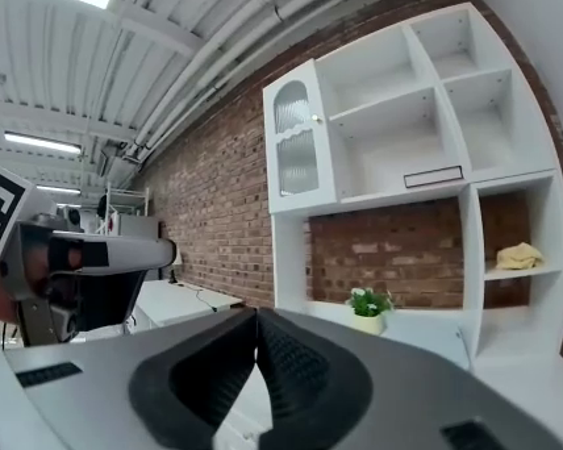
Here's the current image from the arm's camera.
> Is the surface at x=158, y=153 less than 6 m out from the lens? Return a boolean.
True
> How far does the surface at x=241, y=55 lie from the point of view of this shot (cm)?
Roughly 126.0 cm.
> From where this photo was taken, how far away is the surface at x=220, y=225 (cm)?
Roughly 155.3 cm.
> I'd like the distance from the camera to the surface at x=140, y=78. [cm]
Roughly 149.9 cm.
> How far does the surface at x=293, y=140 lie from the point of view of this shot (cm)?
Roughly 77.5 cm.
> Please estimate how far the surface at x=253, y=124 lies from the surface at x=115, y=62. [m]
Roughly 1.663 m.
